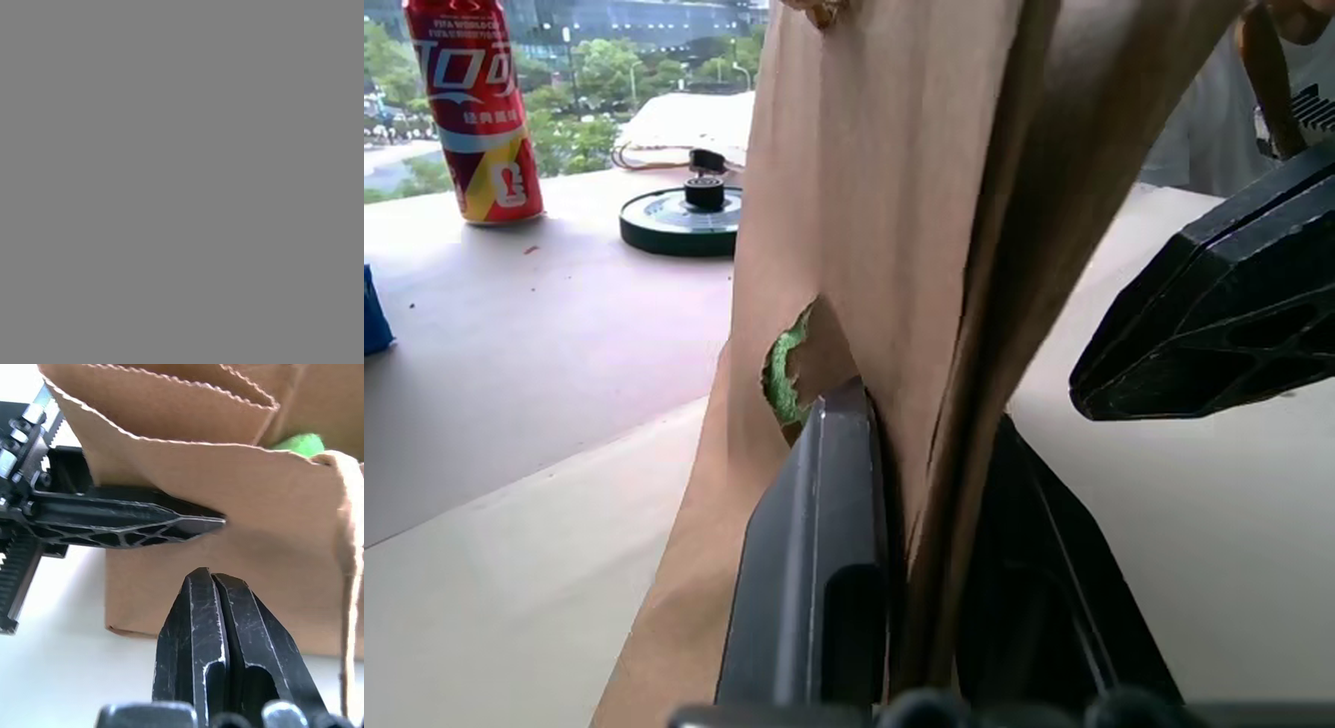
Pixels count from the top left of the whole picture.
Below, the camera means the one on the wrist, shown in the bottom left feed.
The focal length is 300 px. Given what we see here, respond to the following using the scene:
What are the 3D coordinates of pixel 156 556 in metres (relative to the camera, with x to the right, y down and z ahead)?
(-0.009, 0.004, 0.111)

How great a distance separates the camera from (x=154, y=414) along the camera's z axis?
0.300 feet

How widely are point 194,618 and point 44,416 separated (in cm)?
9.7

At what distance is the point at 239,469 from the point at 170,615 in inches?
1.63

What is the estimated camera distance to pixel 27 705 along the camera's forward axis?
140mm

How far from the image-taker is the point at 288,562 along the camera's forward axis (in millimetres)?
97

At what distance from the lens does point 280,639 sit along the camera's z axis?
6.3 cm

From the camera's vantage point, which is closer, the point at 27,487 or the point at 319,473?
the point at 319,473

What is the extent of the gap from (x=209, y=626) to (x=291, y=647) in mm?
18

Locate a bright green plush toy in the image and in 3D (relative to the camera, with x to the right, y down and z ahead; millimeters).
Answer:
[296,443], at (53, -48, 137)

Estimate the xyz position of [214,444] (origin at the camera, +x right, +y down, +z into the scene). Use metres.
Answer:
(0.008, -0.025, 0.074)

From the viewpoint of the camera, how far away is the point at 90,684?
0.474ft

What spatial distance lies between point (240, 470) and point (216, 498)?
0.014m

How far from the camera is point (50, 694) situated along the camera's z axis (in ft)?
0.467

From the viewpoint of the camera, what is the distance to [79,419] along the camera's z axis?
3.34 inches

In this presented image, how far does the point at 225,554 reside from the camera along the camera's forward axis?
10.4 cm

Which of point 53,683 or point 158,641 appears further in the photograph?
point 53,683

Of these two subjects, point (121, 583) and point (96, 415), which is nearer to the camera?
point (96, 415)
